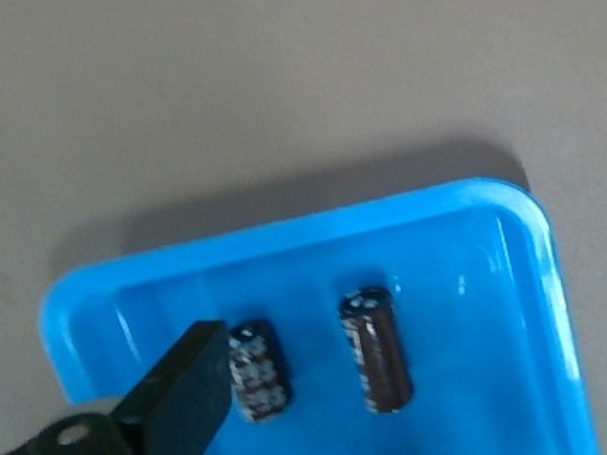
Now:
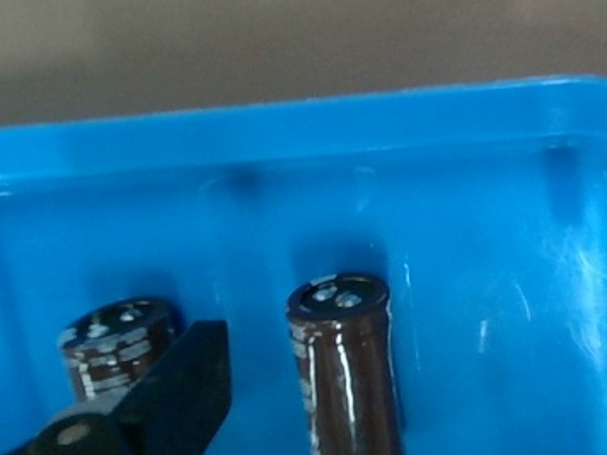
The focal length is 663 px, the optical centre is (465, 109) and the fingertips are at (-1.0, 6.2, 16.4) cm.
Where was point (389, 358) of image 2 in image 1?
[396, 330]
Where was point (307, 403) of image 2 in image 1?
[357, 359]
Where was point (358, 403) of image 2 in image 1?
[383, 356]
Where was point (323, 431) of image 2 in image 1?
[368, 373]
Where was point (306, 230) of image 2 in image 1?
[341, 271]
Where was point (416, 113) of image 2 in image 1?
[395, 210]
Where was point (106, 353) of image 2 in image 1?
[245, 354]
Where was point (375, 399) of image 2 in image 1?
[392, 353]
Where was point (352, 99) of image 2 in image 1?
[362, 209]
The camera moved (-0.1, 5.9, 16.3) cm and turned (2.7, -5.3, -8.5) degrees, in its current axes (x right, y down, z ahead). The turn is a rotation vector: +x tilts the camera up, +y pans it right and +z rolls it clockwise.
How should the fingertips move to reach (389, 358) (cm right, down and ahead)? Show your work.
In image 1: (396, 330)
Lens distortion: small
Without the rotation = (396, 330) rotated by (-2.7, 5.3, 8.5) degrees = (422, 355)
Shift in x = 422 − 389 = 33 px
Pixels from centre = 422 − 465 = -43 px
Depth = (focal length × move right − pixels from centre × move ahead) ÷ shift = (663 × (-0.1) − (-43) × 16.3) ÷ 33 = (-66.3 − (-700.9)) ÷ 33 = 634.6 ÷ 33 = 19.2 cm
Right of the camera = (x − centre x) × depth ÷ focal length = (389 − 465) × 19.2 ÷ 663 = -2.2 cm
Down from the camera = (y − centre y) × depth ÷ focal length = (358 − 109) × 19.2 ÷ 663 = 7.2 cm
From the fingertips = (right, down, depth) − fingertips = (-2.2, 7.2, 19.2) − (-1.0, 6.2, 16.4) = (-1.2, 1.0, 2.8) cm
Would the fingertips close on that exact spot? no
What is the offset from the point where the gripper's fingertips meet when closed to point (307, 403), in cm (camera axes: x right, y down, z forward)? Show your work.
In image 1: (357, 359)
Lens distortion: small
Without the rotation = (357, 359) rotated by (-2.7, 5.3, 8.5) degrees = (379, 377)
Shift in x = 379 − 307 = 72 px
Pixels from centre = 379 − 465 = -86 px
Depth = (focal length × move right − pixels from centre × move ahead) ÷ shift = (663 × (-0.1) − (-86) × 16.3) ÷ 72 = (-66.3 − (-1401.8)) ÷ 72 = 1335.5 ÷ 72 = 18.5 cm
Right of the camera = (x − centre x) × depth ÷ focal length = (307 − 465) × 18.5 ÷ 663 = -4.4 cm
Down from the camera = (y − centre y) × depth ÷ focal length = (403 − 109) × 18.5 ÷ 663 = 8.2 cm
From the fingertips = (right, down, depth) − fingertips = (-4.4, 8.2, 18.5) − (-1.0, 6.2, 16.4) = (-3.4, 2.0, 2.1) cm
Would the fingertips close on that exact spot? no
